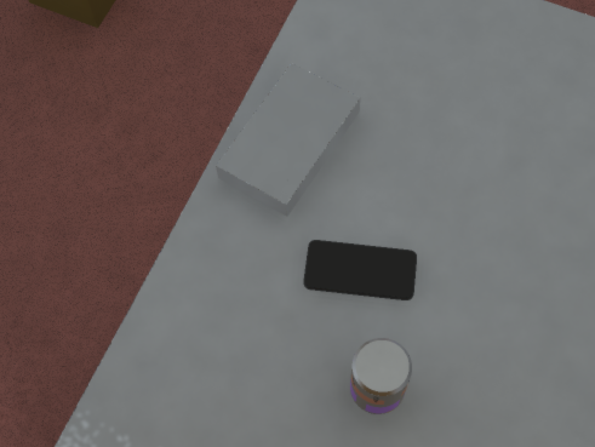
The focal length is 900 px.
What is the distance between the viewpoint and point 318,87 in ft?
4.427

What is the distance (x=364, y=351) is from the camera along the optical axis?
3.632ft

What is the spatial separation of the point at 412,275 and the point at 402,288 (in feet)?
0.080

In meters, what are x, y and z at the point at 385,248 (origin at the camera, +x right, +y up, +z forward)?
(0.126, -0.036, 1.274)

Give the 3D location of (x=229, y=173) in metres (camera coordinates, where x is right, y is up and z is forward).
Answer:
(-0.097, 0.071, 1.295)

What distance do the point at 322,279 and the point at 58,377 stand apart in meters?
1.118

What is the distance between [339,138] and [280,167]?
115 mm

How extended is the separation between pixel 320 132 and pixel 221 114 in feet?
3.807

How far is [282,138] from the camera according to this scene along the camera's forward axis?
1.315m

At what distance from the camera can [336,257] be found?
4.168 ft

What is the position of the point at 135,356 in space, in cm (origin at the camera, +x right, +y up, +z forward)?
(-22.2, -18.2, 122.6)

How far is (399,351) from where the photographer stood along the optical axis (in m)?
1.106

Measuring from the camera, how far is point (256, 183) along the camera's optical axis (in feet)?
4.218

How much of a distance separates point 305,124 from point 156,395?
1.455 feet

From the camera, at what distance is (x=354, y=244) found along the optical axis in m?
1.279

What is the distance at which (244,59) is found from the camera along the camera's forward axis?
2.512m

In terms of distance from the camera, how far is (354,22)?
1.446 m
